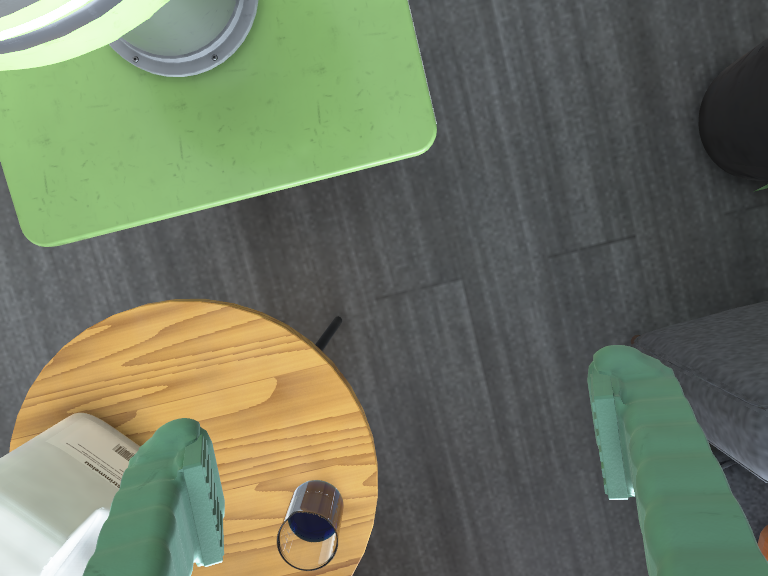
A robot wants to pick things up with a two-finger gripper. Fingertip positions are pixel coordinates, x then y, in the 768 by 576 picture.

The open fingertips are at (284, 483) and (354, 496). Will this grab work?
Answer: No

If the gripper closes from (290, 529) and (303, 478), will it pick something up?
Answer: Yes

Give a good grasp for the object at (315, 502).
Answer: [[281, 500], [350, 514]]

